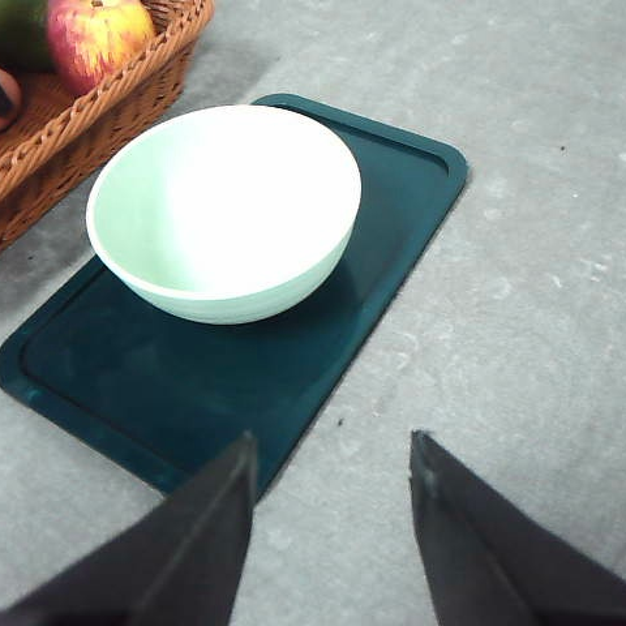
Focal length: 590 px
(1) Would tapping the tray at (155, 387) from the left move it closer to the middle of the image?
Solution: yes
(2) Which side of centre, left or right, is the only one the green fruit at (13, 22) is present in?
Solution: left
